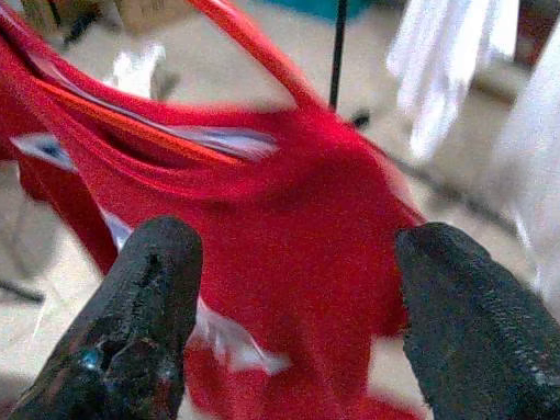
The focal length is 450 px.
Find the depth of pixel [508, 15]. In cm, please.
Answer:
64.4 cm.
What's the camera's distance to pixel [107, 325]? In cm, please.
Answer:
6.2 cm.
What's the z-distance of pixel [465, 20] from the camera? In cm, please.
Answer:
67.1 cm.
